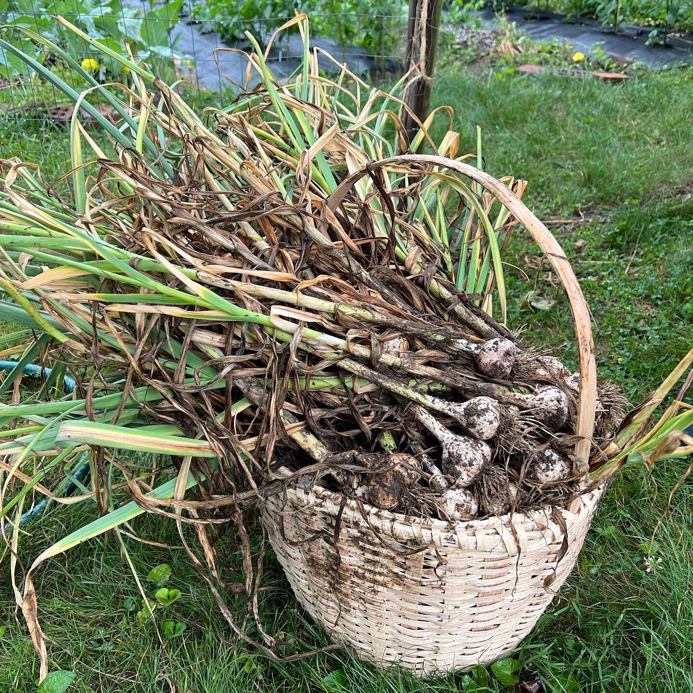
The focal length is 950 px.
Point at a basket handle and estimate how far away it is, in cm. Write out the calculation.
Pixel: (548, 251)
Opposite edges: (420, 154), (595, 406)
Apparent size = √((595 - 420)² + (406 - 154)²) = 307 px
Actual size ≈ 34.4 cm
Depth = focal length · actual size / apparent size = 950 · 34.4 / 307 = 106.4 cm
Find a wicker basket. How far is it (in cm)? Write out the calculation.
Pixel: (433, 558)
Opposite edges: (387, 661), (554, 237)
Apparent size = √((554 - 387)² + (661 - 237)²) = 456 px
Actual size ≈ 53.1 cm
Depth = focal length · actual size / apparent size = 950 · 53.1 / 456 = 110.6 cm
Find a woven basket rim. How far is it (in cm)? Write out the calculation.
Pixel: (436, 523)
Opposite edges: (289, 498), (591, 506)
Apparent size = √((591 - 289)² + (506 - 498)²) = 302 px
Actual size ≈ 33.6 cm
Depth = focal length · actual size / apparent size = 950 · 33.6 / 302 = 105.7 cm
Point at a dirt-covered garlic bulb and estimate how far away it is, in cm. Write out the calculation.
Pixel: (457, 451)
Opposite edges: (418, 408), (478, 475)
Apparent size = √((478 - 418)² + (475 - 408)²) = 90 px
Actual size ≈ 10.3 cm
Depth = focal length · actual size / apparent size = 950 · 10.3 / 90 = 108.7 cm
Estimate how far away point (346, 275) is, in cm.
120.5
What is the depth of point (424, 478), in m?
1.111
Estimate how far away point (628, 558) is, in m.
1.348
